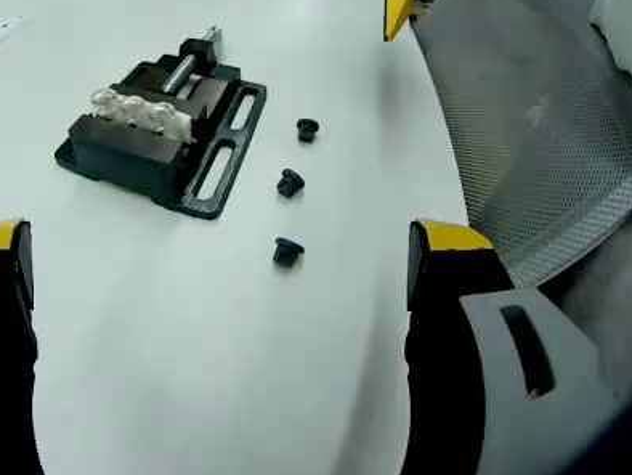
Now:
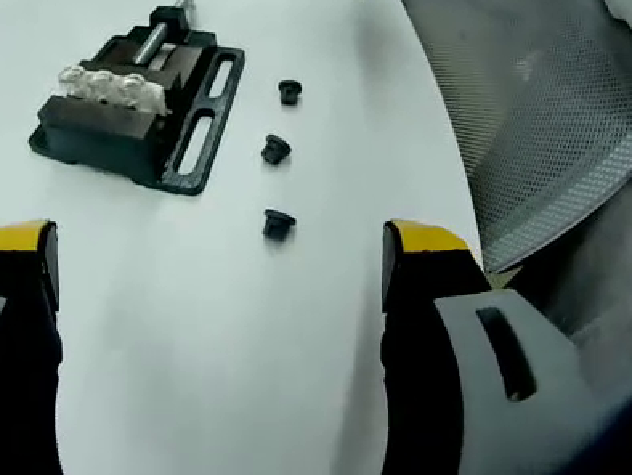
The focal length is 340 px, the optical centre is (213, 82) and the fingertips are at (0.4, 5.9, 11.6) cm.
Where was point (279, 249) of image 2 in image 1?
[287, 275]
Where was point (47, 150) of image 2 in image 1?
[72, 164]
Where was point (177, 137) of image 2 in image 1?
[198, 164]
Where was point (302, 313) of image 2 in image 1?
[305, 334]
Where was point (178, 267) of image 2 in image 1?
[191, 284]
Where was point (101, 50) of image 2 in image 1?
[130, 74]
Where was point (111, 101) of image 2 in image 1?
[140, 126]
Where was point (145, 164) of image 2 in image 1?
[167, 187]
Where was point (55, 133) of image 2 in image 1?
[81, 150]
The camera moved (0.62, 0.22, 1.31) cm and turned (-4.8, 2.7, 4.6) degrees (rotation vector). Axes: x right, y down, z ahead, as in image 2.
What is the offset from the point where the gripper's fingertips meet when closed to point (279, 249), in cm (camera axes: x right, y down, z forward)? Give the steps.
Match in image 1: (287, 275)
Lens distortion: too large to triangulate
Estimated depth: about 16.8 cm
Right of the camera: about 3.6 cm
Down from the camera: about 9.2 cm
Offset = (right, down, depth) - fingertips = (3.6, 9.2, 16.8) - (0.4, 5.9, 11.6) = (3.2, 3.3, 5.2) cm
Between the fingers? no
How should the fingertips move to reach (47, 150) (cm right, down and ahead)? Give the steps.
Match in image 1: (72, 164)
Lens distortion: too large to triangulate
Estimated depth: about 22.1 cm
Right of the camera: about -12.0 cm
Down from the camera: about 4.9 cm
Offset = (right, down, depth) - fingertips = (-12.0, 4.9, 22.1) - (0.4, 5.9, 11.6) = (-12.4, -1.0, 10.5) cm
Between the fingers? no
